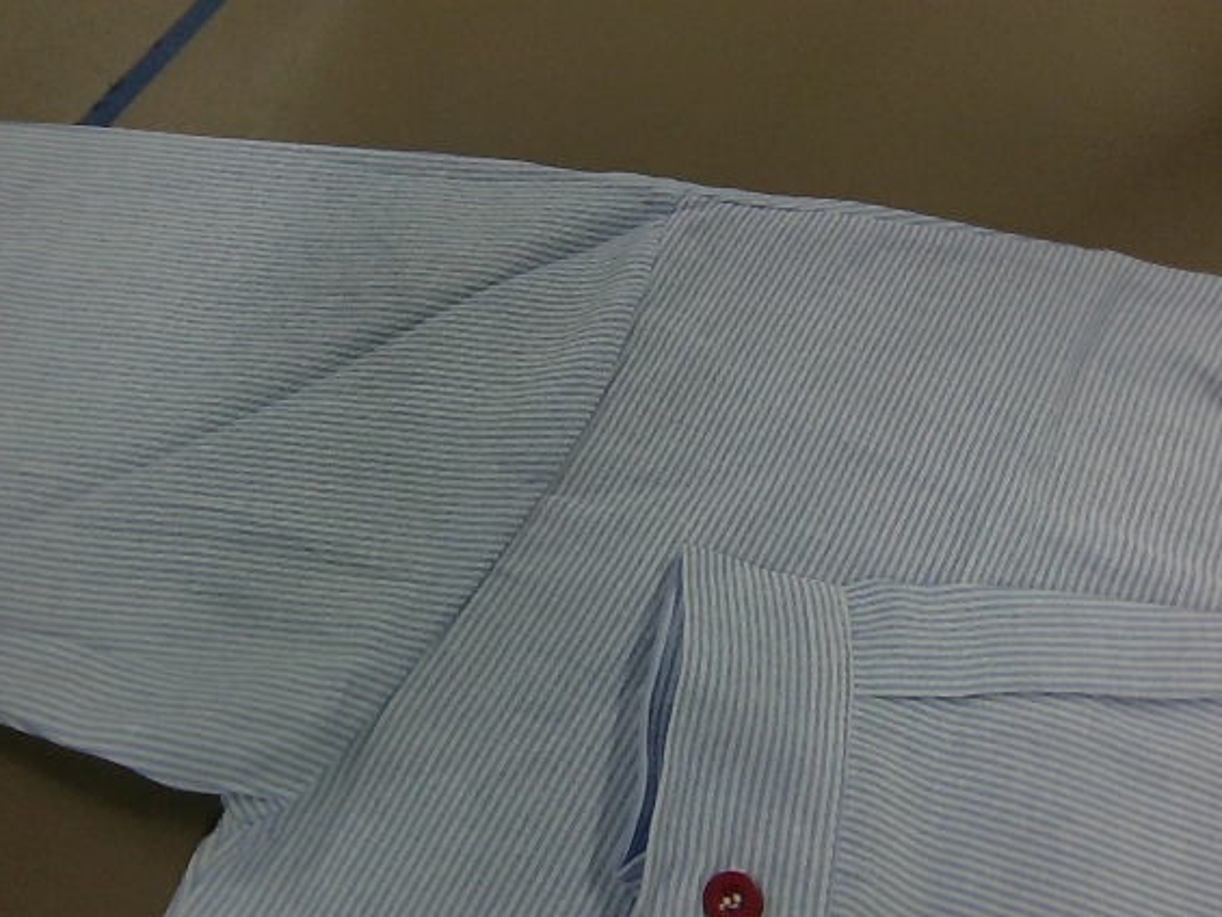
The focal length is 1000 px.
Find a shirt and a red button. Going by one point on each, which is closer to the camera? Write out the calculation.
Shirt: pixel (662, 595), depth ≈ 26.0 cm
Red button: pixel (734, 902), depth ≈ 22.6 cm
Compare the depths: 22.6 < 26.0
Closer to the camera: red button
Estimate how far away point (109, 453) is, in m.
0.281
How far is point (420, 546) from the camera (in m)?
0.268
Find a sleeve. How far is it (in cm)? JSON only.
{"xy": [206, 412], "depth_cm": 28.6}
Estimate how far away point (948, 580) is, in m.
0.261
